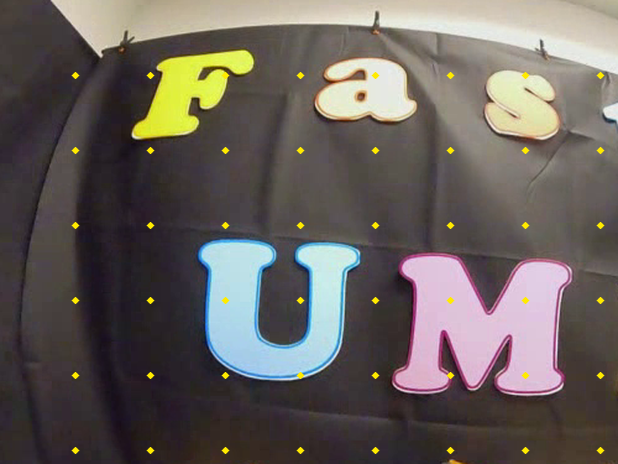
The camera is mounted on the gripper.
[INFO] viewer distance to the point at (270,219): 33.1 inches
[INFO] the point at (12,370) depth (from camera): 26.4 inches
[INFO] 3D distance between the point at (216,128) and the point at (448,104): 22.0 inches
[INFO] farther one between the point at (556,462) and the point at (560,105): the point at (560,105)
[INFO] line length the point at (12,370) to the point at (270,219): 28.5 inches
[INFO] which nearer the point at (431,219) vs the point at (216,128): the point at (431,219)
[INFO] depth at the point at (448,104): 34.9 inches
